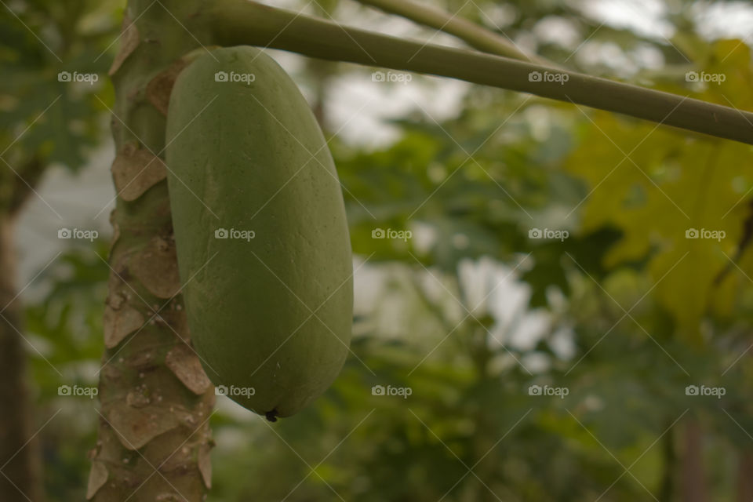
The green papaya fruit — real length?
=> about 24cm
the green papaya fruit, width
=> about 11cm
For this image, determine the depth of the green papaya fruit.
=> about 71cm
